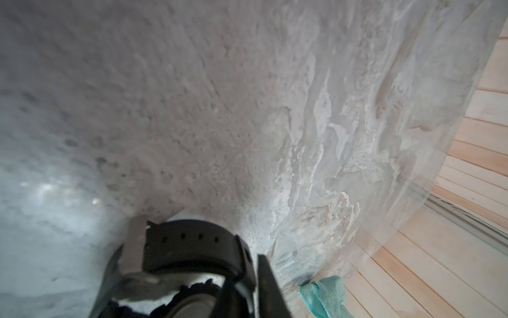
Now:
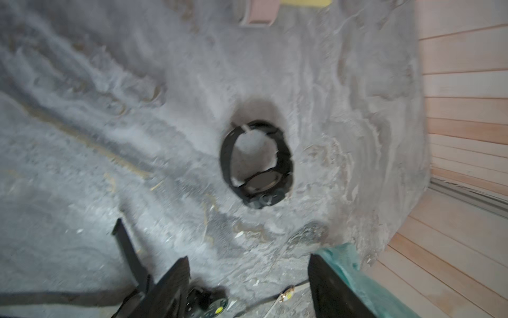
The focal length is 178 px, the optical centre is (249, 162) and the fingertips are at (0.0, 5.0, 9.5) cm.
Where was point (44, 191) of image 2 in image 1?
out of view
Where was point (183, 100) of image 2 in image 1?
out of view
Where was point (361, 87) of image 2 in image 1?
[401, 119]
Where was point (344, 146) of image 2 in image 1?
[353, 197]
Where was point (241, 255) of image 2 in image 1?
out of view
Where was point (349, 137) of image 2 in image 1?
[364, 185]
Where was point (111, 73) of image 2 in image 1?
out of view
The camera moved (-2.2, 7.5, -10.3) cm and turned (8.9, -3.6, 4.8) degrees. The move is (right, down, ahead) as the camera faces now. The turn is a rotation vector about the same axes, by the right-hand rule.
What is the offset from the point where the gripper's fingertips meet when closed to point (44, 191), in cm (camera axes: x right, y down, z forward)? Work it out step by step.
In image 1: out of view, so can't triangulate
Depth by eye ≈ 12.4 cm
Right of the camera = (x − centre x) × depth ÷ focal length = (44 − 249) × 12.4 ÷ 178 = -14.3 cm
Down from the camera = (y − centre y) × depth ÷ focal length = (191 − 162) × 12.4 ÷ 178 = 2.0 cm
Offset = (right, down, depth) − fingertips = (-14.3, 2.0, 12.4) − (0.0, 5.0, 9.5) = (-14.3, -3.0, 2.9) cm
Between the fingers? no
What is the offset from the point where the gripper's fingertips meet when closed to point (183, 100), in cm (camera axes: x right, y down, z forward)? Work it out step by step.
In image 1: out of view, so can't triangulate
Depth by eye ≈ 14.5 cm
Right of the camera ≈ -5.4 cm
Down from the camera ≈ -4.7 cm
Offset = (right, down, depth) − fingertips = (-5.4, -4.7, 14.5) − (0.0, 5.0, 9.5) = (-5.4, -9.7, 5.0) cm
Between the fingers? no
